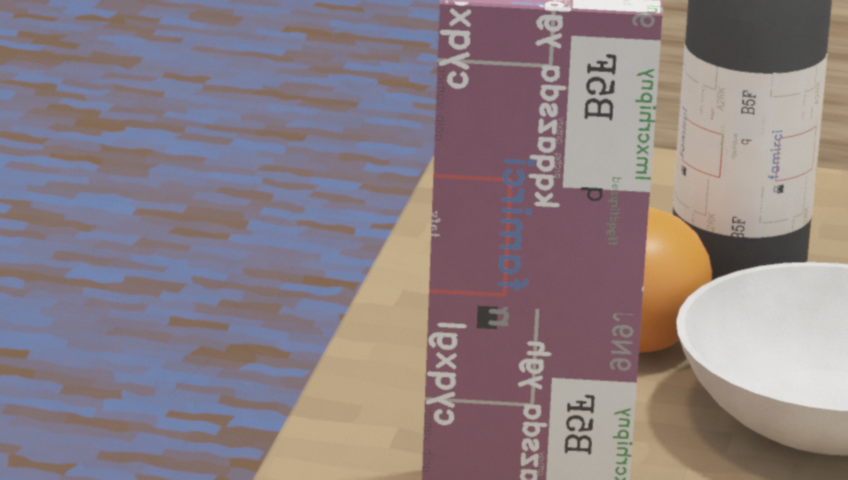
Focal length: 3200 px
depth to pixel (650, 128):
1.10 m.
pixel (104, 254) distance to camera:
3.44 m.
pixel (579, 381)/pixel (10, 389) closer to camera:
Pixel (579, 381).
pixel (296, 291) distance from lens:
3.37 m.
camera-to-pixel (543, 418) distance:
1.15 m.
